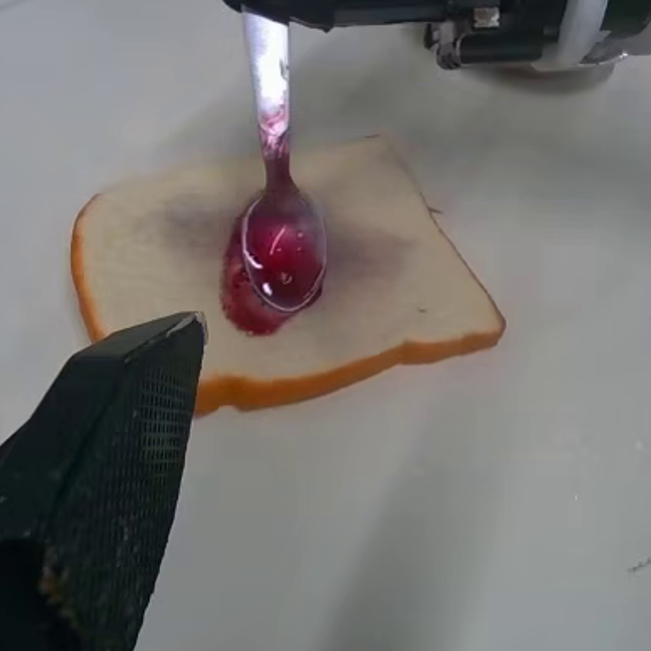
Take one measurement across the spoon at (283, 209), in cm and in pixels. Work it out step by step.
Physical span ≈ 9.1 cm
Edge pixels: (283, 26), (283, 312)
Apparent span = 312 − 26 = 286 px
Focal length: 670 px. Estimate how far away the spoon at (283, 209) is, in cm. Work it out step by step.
Depth = focal length × physical span ÷ apparent span = 670 × 9.1 ÷ 286 = 21.3 cm
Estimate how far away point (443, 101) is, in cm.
33.8
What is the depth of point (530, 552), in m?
0.198
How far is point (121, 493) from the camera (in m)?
0.070
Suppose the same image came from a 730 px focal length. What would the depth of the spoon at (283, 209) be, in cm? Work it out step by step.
Depth = focal length × physical span ÷ apparent span = 730 × 9.1 ÷ 286 = 23.2 cm
